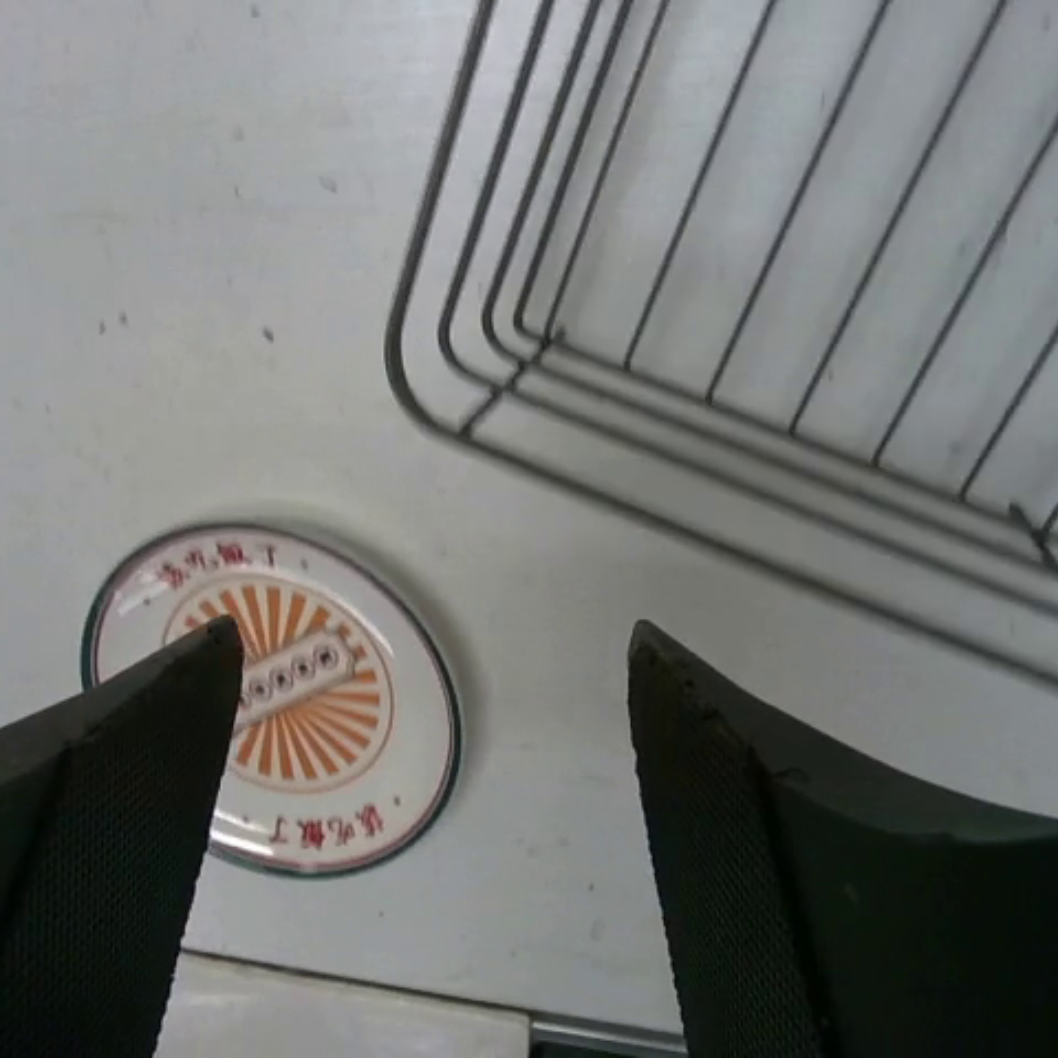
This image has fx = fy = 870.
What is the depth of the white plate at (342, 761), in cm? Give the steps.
Real size ~ 17.8 cm
Edge pixels: (164, 538), (402, 847)
Apparent size = sqrt((402 - 164)**2 + (847 - 538)**2) = 390 px
Depth = focal length * real size / apparent size = 870 * 17.8 / 390 = 39.7 cm
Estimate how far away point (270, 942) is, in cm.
46.4
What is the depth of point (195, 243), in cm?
34.0
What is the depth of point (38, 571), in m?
0.411
